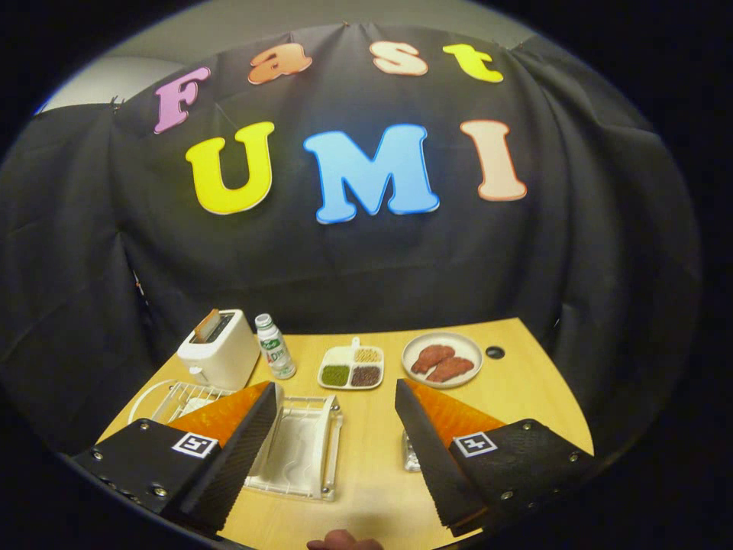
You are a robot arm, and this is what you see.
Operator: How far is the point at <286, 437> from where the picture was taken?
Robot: 0.356 meters
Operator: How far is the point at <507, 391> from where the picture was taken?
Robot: 0.440 meters
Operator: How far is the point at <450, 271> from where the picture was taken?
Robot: 0.753 meters
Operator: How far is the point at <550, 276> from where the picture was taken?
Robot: 0.705 meters
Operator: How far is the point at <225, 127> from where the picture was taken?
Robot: 0.555 meters
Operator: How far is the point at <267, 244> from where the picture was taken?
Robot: 0.699 meters
